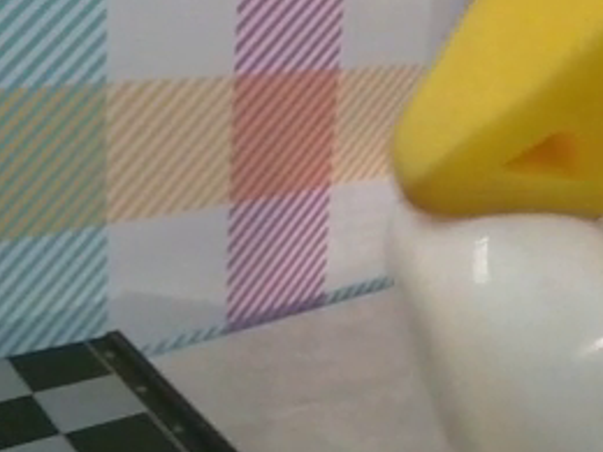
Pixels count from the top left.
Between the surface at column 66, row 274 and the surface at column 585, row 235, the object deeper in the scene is the surface at column 66, row 274.
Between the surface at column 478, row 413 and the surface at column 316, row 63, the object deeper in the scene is the surface at column 316, row 63.
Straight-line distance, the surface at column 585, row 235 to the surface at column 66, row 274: 21 inches.
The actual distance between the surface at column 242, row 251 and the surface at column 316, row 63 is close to 6 inches.
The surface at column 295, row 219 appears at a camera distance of 27 inches.
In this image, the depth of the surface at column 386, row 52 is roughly 27 inches.
